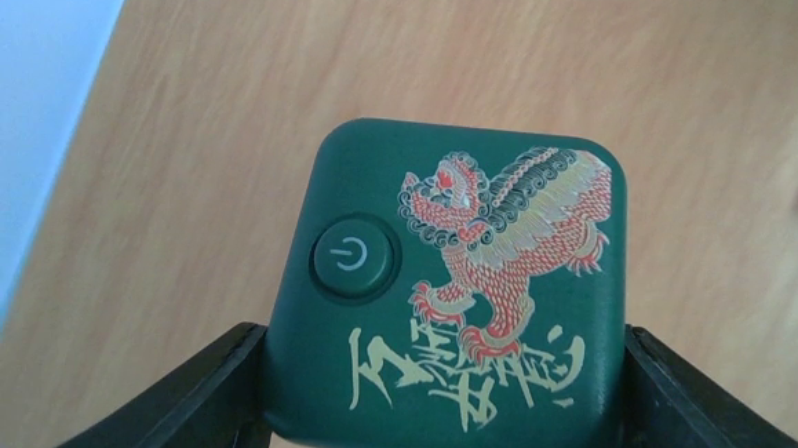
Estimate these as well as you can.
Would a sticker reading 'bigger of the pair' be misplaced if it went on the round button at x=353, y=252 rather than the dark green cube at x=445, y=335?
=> yes
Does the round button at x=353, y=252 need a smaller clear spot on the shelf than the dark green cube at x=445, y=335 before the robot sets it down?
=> yes
